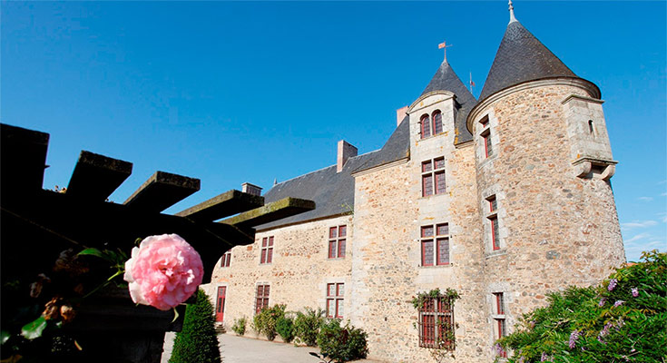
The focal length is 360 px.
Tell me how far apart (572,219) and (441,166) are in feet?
13.7

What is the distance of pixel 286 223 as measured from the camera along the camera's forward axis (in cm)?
1547

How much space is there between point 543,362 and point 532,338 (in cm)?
164

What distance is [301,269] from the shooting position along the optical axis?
1426 centimetres

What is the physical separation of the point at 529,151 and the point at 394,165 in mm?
4551

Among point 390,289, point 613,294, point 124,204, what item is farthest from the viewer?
point 390,289

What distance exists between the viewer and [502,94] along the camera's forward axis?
352 inches

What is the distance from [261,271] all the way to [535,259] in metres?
11.4

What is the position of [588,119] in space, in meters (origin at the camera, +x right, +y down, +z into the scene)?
(5.56, -1.36, 7.91)

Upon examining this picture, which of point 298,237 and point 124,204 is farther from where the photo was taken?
point 298,237

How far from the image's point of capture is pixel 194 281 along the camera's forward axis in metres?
1.20

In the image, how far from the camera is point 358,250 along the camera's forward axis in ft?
39.4

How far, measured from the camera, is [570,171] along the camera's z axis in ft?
25.0

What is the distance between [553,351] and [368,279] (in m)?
6.77

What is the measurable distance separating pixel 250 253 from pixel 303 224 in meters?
3.61

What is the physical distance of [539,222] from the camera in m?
7.56

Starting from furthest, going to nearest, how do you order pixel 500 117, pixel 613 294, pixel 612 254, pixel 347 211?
1. pixel 347 211
2. pixel 500 117
3. pixel 612 254
4. pixel 613 294

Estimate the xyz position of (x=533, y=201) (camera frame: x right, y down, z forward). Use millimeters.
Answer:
(4278, 418, 7773)

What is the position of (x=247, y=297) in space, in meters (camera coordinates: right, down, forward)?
(-3.82, 5.12, 16.06)

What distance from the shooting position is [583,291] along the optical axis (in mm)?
6625

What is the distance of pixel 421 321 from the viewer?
33.0 feet

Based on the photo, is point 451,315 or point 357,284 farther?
point 357,284
